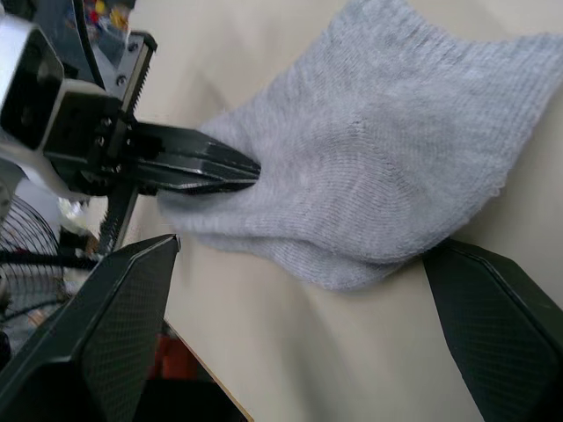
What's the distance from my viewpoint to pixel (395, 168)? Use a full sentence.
The camera is separated from pixel (395, 168) by 0.085 metres.
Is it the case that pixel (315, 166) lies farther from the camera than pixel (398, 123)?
yes
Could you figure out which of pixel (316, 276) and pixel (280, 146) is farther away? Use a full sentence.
Of pixel (316, 276) and pixel (280, 146), the one sitting further away is pixel (280, 146).
